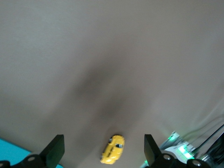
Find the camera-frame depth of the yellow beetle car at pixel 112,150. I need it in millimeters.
It's 416 millimeters away.
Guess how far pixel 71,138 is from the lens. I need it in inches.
15.5 inches, roughly.
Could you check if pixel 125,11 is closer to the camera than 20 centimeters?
nope
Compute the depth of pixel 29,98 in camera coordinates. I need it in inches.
12.9 inches.
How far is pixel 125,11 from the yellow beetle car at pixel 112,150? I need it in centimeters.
39.3 centimeters
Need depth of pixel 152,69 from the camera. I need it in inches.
Around 16.0 inches.
